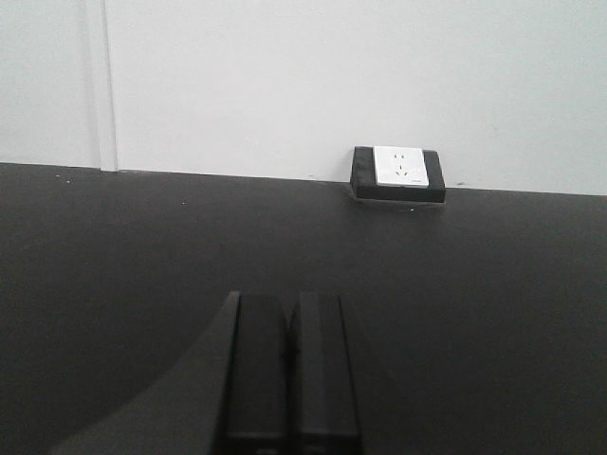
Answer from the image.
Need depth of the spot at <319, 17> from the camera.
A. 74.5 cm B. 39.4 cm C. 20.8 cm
A.
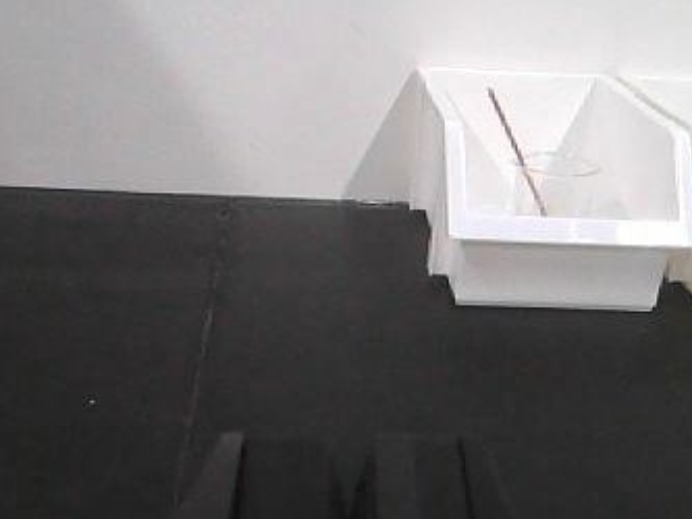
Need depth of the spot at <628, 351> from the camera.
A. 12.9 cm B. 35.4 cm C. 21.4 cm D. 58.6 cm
D.
